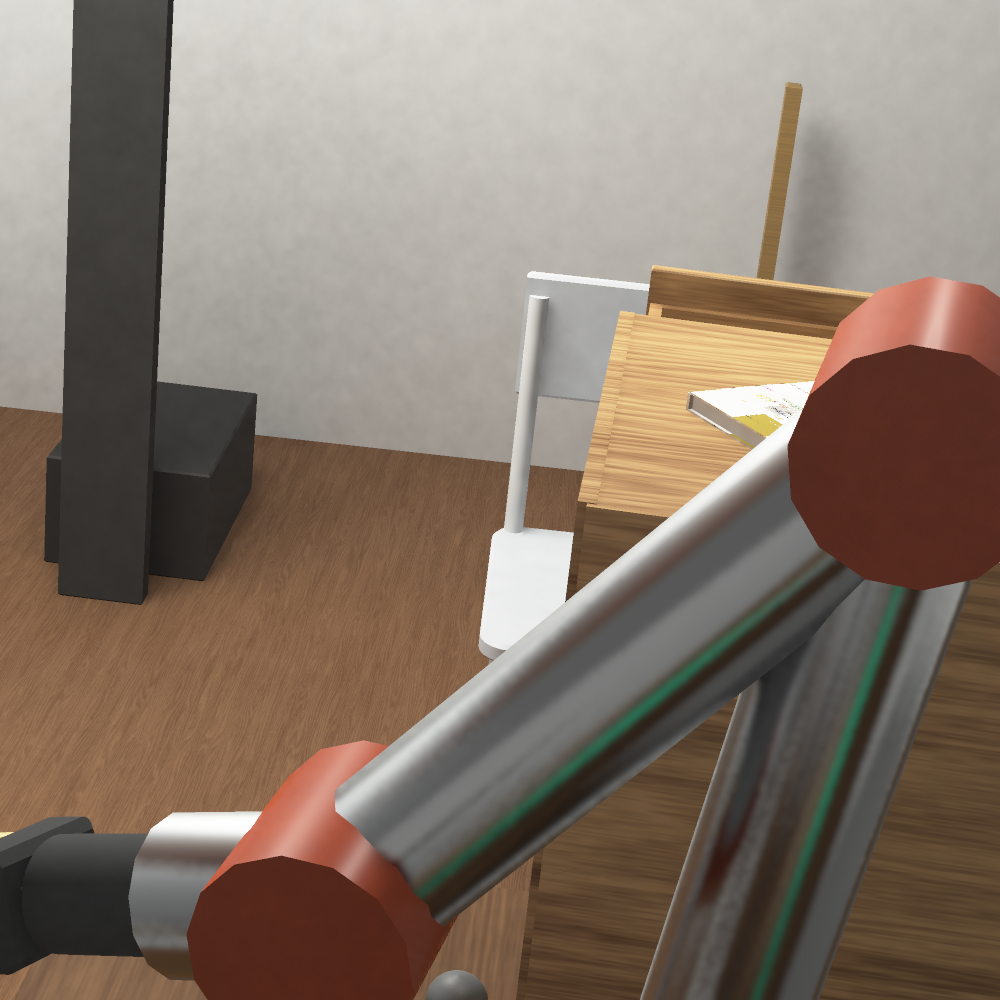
Measured from the camera, point (430, 635) is 3.8 metres away.
From the viewpoint of this photo, point (208, 458) is 4.0 metres away.
Looking through the camera, point (638, 277) is about 4.5 metres away.
Measured from the camera, the closer of point (845, 513) and point (308, 729) is point (845, 513).
Along the camera's viewing axis, point (950, 63) is 4.3 metres out.
Seen from the camera, point (362, 723) lies at a depth of 3.5 metres.
Going straight from point (638, 277) to point (430, 635) covers 1.1 metres.
